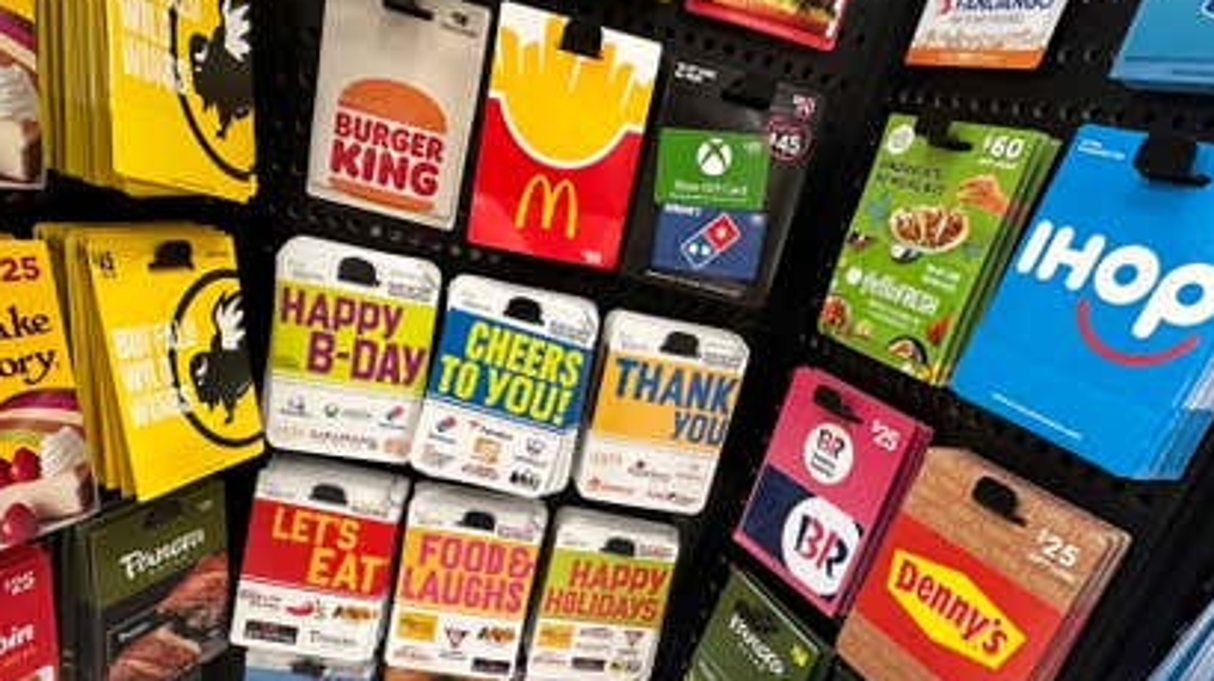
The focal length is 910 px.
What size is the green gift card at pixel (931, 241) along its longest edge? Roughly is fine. 120 millimetres
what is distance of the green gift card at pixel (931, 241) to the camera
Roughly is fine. 424 millimetres
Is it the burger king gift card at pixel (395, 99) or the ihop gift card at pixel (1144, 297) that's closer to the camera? the ihop gift card
